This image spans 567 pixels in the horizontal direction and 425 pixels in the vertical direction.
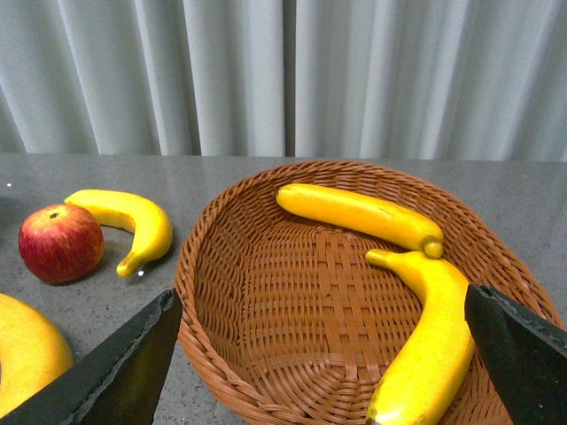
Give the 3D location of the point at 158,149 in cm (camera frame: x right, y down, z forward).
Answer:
(-24.4, -13.2, 68.4)

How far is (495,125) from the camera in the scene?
23.98 inches

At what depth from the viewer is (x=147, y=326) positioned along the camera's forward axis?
8.2cm

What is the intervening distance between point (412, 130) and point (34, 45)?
0.656 metres

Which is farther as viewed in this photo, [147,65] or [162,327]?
[147,65]

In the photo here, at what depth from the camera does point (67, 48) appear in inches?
23.21

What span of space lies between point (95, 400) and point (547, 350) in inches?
3.53

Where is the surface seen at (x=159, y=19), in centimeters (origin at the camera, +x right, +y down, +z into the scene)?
(-19.3, -30.5, 54.1)

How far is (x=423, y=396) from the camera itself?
19.0 centimetres

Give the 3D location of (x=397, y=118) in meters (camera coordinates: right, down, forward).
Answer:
(0.201, -0.175, 0.622)

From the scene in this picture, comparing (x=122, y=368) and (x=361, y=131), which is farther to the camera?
(x=361, y=131)

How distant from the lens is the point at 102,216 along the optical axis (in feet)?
1.366

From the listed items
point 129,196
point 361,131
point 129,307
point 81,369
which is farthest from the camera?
point 361,131

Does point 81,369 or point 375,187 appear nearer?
point 81,369

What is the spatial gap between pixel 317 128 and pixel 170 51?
0.276 m

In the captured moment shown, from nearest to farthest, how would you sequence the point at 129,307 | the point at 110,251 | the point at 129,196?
the point at 129,307 < the point at 110,251 < the point at 129,196

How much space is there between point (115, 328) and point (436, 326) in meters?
0.247

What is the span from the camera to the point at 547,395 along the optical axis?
0.227ft

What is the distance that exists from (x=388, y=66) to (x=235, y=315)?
468mm

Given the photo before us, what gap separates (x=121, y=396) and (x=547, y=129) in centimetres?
75.7

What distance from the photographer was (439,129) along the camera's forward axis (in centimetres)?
60.1

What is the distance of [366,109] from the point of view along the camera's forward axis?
1.970ft

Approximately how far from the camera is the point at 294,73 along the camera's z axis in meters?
0.588
